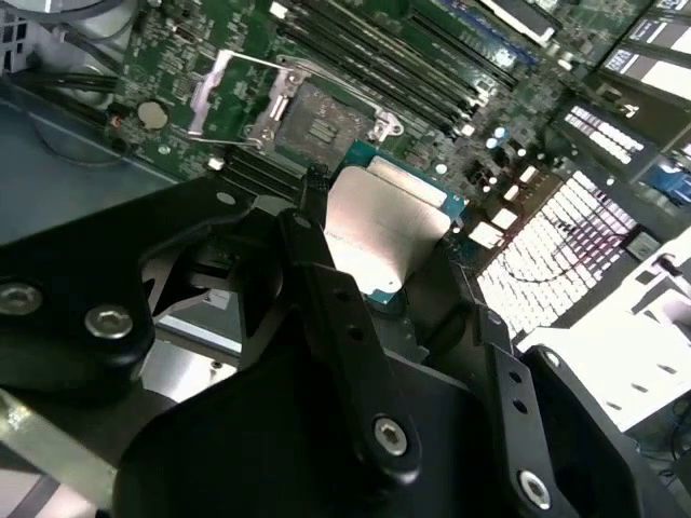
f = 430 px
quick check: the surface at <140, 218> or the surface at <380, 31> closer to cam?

the surface at <140, 218>

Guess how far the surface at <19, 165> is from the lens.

26.7 centimetres

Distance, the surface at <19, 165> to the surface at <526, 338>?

33.2 centimetres

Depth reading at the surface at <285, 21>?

27.5 centimetres

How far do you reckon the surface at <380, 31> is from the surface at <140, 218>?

25.0 centimetres

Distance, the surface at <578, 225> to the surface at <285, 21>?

22.9 centimetres

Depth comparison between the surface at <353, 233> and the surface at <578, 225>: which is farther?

the surface at <578, 225>

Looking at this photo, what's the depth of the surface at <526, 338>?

25.6 centimetres

